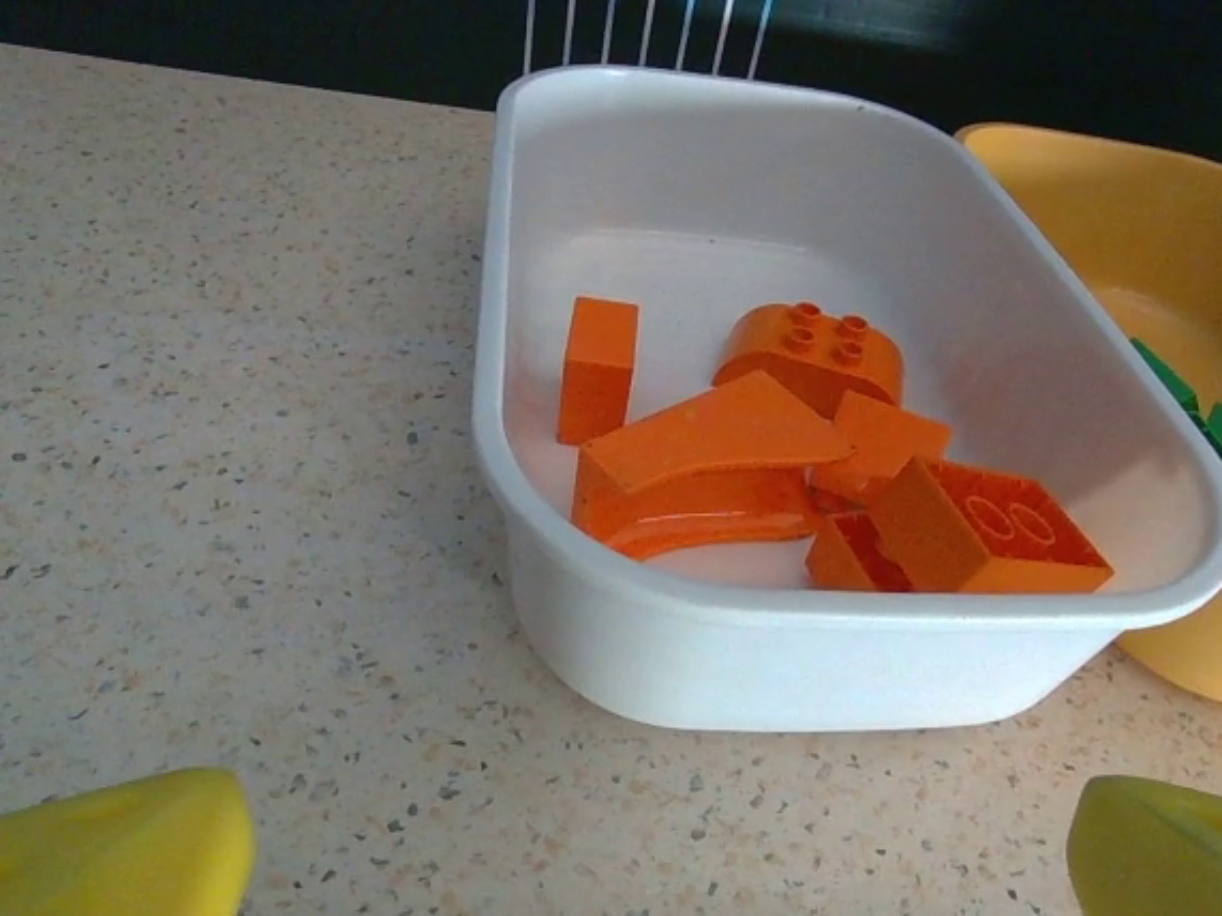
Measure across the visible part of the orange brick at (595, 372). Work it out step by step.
True span ≈ 1.9 cm
Edges: (563, 368), (633, 378)
Span in the image = sqrt((633 - 563)^2 + (378 - 368)^2) = 71 px
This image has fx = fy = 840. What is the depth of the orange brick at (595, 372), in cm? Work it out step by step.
Depth = focal length * true span / span in the image = 840 * 1.9 / 71 = 22.5 cm
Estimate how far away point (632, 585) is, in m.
0.136
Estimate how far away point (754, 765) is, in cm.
19.0
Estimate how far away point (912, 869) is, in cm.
17.9
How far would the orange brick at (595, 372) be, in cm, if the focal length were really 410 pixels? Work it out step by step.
Depth = focal length * true span / span in the image = 410 * 1.9 / 71 = 11.0 cm
